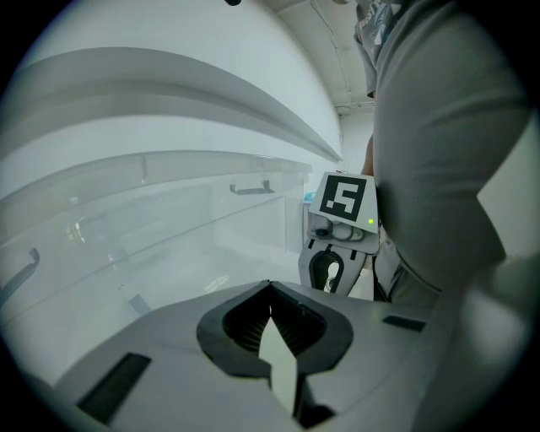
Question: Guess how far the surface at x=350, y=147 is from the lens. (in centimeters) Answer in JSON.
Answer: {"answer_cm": 330.8}

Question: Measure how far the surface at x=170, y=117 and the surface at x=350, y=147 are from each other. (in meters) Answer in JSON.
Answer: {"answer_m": 4.517}

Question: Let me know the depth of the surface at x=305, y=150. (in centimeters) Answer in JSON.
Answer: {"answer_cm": 130.8}

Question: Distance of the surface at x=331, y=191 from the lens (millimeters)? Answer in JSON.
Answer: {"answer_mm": 153}

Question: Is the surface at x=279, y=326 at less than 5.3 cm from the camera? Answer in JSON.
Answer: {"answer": false}

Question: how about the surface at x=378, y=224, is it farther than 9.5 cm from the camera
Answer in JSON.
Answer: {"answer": true}

